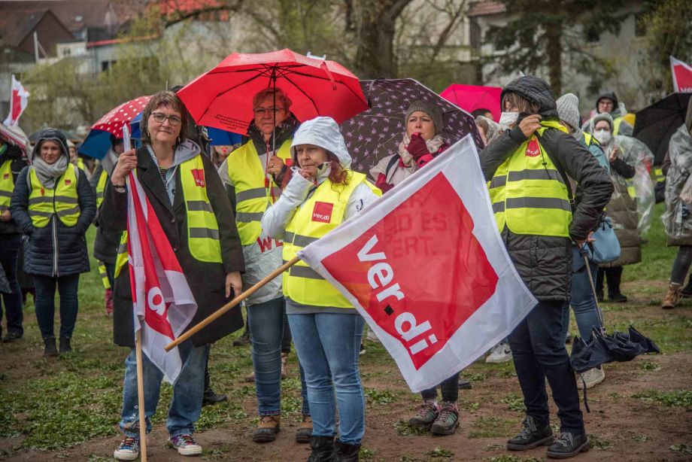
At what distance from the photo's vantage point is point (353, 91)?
6156 millimetres

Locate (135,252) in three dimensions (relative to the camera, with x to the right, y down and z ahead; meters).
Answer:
(-1.22, 0.12, 5.41)

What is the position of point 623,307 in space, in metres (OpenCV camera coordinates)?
(3.19, 0.88, 10.74)

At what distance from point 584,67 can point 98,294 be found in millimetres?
27360

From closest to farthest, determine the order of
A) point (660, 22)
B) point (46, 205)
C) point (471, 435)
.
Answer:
point (471, 435)
point (46, 205)
point (660, 22)

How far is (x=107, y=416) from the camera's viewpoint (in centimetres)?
670

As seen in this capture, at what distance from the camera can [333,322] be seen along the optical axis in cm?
505

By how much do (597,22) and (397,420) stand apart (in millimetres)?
32347

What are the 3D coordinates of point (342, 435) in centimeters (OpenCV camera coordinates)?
(-2, 111, 506)

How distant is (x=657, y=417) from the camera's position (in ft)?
20.0

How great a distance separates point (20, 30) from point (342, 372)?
7.41 metres

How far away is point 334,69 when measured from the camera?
5.95 metres

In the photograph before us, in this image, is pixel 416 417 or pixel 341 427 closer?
pixel 341 427

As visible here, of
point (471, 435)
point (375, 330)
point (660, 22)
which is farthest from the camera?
point (660, 22)

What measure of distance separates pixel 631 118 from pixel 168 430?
500 inches

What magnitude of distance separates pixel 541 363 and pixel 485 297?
66cm

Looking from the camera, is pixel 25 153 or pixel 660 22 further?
pixel 660 22

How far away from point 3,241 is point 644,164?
8521 millimetres

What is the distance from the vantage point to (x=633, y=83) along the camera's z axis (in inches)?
1644

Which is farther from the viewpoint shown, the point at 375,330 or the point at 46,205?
the point at 46,205

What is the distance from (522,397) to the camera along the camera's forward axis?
6.82 meters

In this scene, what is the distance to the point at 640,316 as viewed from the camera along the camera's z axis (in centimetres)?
1008

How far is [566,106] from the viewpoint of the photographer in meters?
6.88
